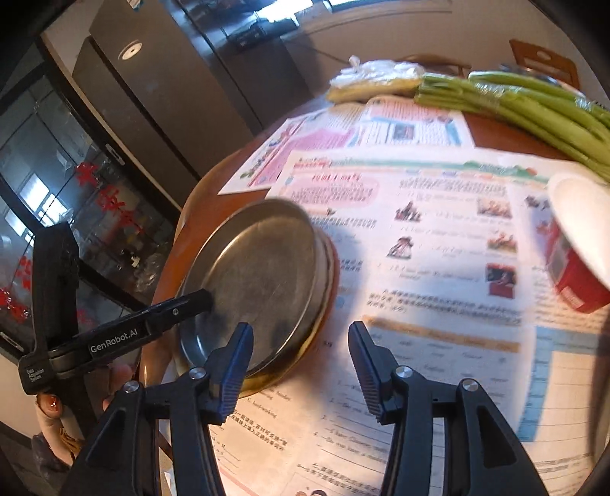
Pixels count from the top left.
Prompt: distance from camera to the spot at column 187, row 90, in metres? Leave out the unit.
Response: 0.622

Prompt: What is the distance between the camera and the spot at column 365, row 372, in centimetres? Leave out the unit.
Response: 8.5

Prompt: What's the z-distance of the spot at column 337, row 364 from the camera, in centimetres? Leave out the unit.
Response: 14.2

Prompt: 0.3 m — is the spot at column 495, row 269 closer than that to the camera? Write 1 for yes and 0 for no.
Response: 1

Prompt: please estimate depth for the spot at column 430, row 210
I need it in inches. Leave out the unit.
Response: 7.0

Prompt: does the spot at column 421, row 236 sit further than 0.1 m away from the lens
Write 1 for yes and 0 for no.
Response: 1

